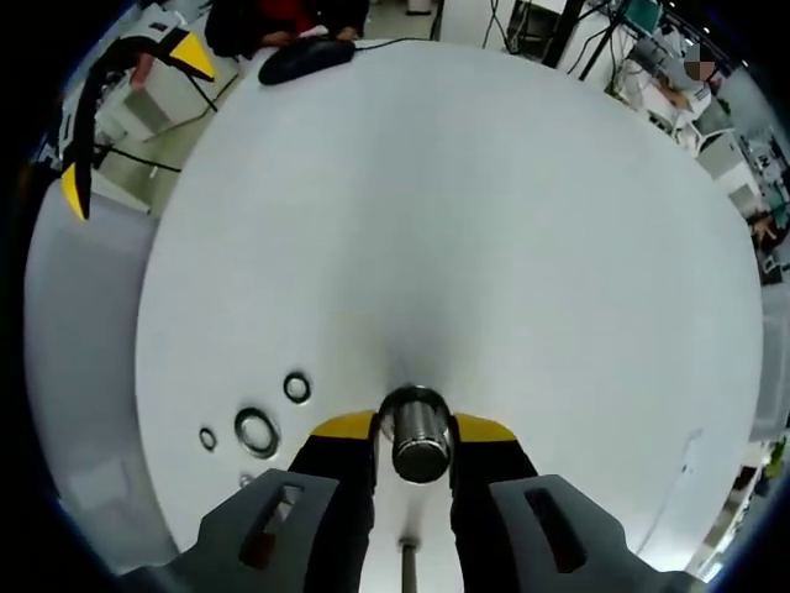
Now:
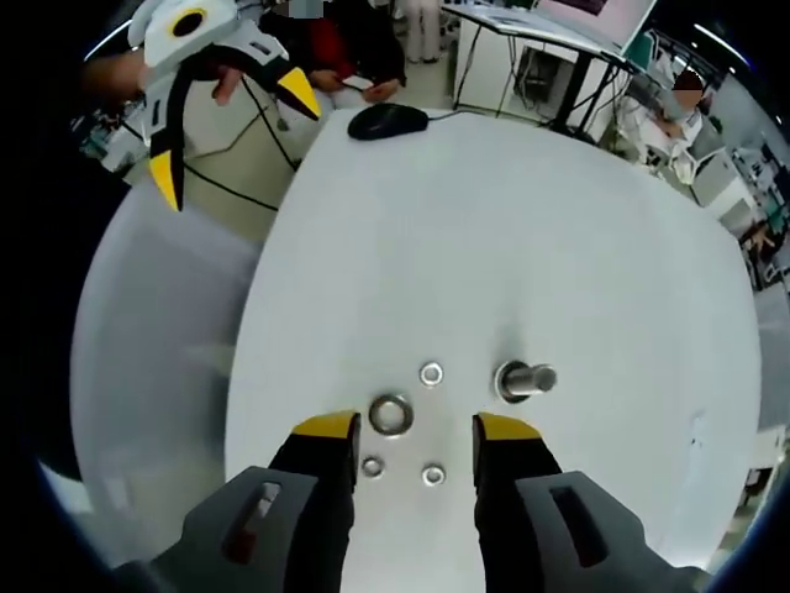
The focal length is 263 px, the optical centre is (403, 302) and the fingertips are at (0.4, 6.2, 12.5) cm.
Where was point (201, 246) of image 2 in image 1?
[110, 236]
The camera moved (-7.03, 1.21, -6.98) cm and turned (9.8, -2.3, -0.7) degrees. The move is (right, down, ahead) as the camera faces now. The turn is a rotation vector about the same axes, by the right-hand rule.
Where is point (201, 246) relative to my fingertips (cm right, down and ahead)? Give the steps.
In image 1: (110, 236)
Lens distortion: too large to triangulate
Estimated depth ≈ 20.8 cm
Right of the camera ≈ -20.9 cm
Down from the camera ≈ -5.8 cm
Offset = (right, down, depth) - fingertips = (-20.9, -5.8, 20.8) - (0.4, 6.2, 12.5) = (-21.3, -12.0, 8.3) cm
Would closing now pinch that exact spot? no
